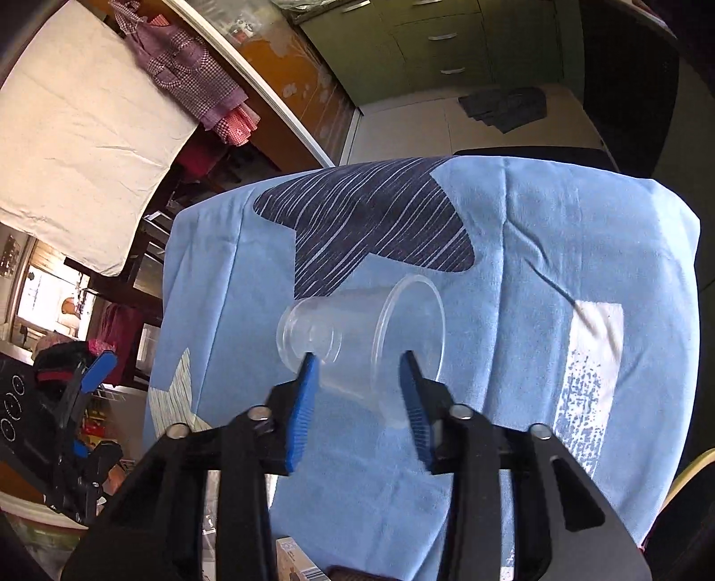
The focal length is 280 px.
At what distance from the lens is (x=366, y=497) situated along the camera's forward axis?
0.152 metres

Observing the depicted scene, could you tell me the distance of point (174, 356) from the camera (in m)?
0.308

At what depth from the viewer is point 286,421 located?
0.249 ft

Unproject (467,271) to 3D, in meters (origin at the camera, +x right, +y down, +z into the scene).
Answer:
(0.073, -0.016, 0.167)

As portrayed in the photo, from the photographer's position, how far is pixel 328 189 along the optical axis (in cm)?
23.4

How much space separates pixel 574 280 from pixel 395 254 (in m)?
0.127

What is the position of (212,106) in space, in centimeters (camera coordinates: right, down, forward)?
(-57.1, -76.0, 80.1)

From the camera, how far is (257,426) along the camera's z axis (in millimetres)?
71

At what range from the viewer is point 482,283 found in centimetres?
16.1

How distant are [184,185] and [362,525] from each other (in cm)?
205.3

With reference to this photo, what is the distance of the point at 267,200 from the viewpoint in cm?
27.5

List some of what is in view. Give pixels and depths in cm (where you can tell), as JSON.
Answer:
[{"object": "clear plastic cup", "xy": [362, 331]}, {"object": "blue tablecloth", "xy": [559, 250], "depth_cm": 13.6}]

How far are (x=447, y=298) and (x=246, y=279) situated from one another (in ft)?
0.662

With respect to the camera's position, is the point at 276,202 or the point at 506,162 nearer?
the point at 506,162

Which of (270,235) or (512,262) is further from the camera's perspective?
(270,235)

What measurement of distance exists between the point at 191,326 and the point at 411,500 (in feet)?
1.023

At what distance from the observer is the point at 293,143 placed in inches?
43.81

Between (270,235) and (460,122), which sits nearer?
(270,235)
